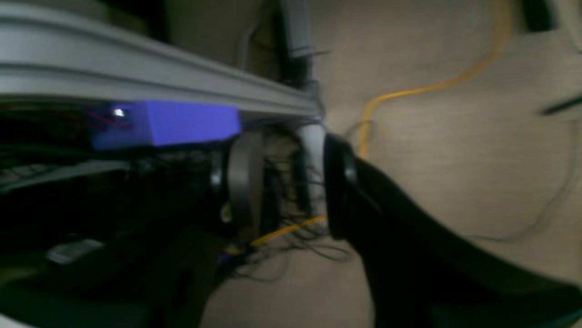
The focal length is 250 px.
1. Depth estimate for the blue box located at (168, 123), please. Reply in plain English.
The blue box located at (168, 123) lies at roughly 0.235 meters from the camera.
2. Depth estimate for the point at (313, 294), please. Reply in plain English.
The point at (313, 294) lies at roughly 0.921 meters from the camera.
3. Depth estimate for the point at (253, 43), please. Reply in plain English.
The point at (253, 43) lies at roughly 0.830 meters from the camera.
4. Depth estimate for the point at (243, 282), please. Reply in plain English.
The point at (243, 282) lies at roughly 1.005 meters from the camera.
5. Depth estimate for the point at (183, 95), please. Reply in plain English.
The point at (183, 95) lies at roughly 0.258 meters from the camera.
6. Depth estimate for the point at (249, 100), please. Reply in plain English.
The point at (249, 100) lies at roughly 0.365 meters from the camera.
